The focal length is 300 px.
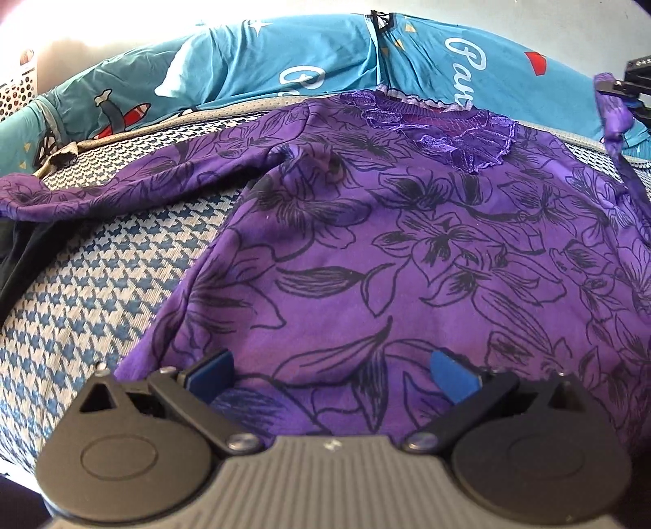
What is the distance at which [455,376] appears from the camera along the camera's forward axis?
11.2 centimetres

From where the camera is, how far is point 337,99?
379 millimetres

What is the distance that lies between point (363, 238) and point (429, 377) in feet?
0.375

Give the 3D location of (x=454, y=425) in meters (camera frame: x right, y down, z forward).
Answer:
(0.030, 0.036, 0.065)

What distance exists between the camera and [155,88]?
40.2 centimetres

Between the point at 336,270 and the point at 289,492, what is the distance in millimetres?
160

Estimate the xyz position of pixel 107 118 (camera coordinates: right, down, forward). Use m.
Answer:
(-0.449, -0.323, 0.411)

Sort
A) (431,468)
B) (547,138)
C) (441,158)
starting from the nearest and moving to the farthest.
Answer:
(431,468), (441,158), (547,138)

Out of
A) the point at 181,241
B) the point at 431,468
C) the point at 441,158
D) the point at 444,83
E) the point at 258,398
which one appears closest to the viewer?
the point at 431,468

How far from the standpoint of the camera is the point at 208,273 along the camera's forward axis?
17.6 cm

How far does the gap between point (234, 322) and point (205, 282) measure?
0.107ft

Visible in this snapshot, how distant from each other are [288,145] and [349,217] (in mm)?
96

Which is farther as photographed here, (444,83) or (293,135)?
(444,83)

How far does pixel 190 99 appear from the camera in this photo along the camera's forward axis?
425 mm

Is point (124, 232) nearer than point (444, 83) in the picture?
Yes

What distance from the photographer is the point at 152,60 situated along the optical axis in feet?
1.215

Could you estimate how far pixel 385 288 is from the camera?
18.8 cm

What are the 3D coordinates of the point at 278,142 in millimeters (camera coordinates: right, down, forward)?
(-55, -140, 282)

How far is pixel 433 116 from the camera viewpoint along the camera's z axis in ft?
1.243

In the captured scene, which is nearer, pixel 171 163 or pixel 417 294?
pixel 417 294

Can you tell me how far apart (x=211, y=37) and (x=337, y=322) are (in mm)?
530

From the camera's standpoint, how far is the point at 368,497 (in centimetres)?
4.4

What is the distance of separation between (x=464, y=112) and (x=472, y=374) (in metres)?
0.442
